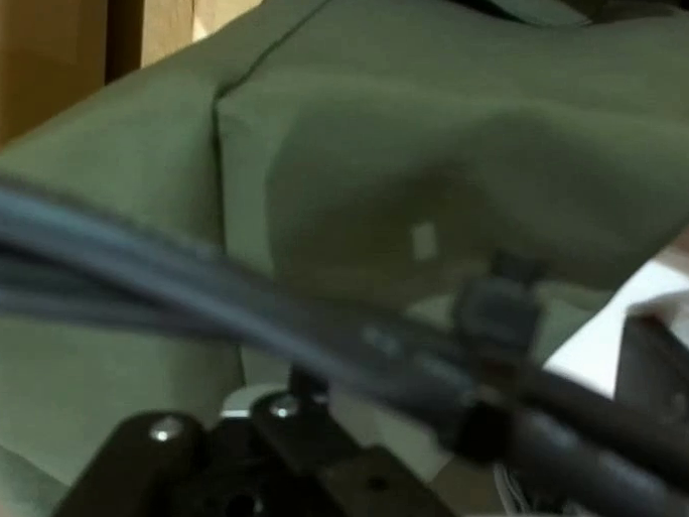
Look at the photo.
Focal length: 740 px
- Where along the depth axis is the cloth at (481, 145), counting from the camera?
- ~0.141 m.
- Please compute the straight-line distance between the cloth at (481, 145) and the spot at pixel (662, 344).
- ~0.054 m.
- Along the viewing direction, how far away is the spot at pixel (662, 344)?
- ~0.147 m.
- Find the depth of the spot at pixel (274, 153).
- ~0.158 m.
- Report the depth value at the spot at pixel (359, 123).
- ~0.155 m.
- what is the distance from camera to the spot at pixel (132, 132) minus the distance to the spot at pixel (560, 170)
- ~0.022 m.
